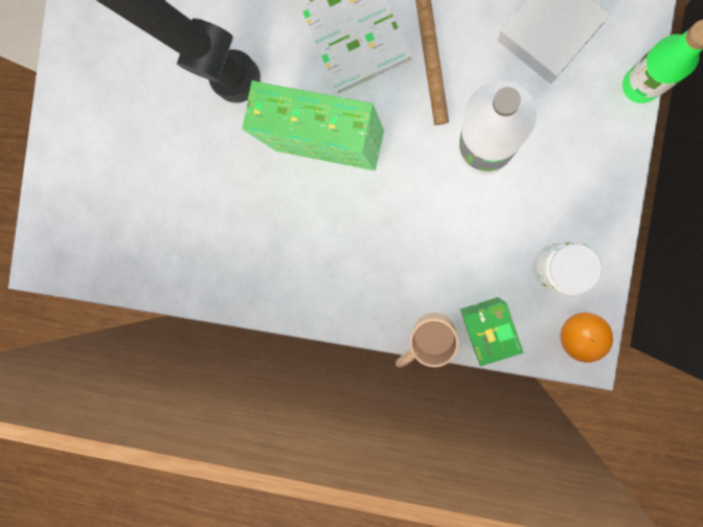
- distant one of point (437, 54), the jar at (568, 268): Point (437, 54)
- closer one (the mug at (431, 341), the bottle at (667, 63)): The bottle
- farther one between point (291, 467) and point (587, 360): Point (587, 360)
